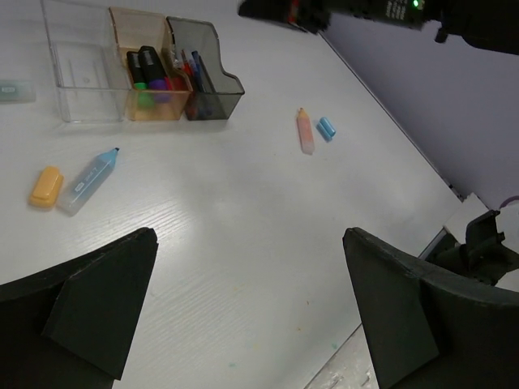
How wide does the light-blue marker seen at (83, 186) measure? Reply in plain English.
The width of the light-blue marker seen at (83, 186) is 1.0 in.
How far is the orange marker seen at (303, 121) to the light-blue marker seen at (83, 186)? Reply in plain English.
The straight-line distance between the orange marker seen at (303, 121) and the light-blue marker seen at (83, 186) is 15.5 in.
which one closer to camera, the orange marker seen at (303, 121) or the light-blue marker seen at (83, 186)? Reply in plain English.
Comparing how far the orange marker seen at (303, 121) and the light-blue marker seen at (83, 186) are from the camera, the nearer is the light-blue marker.
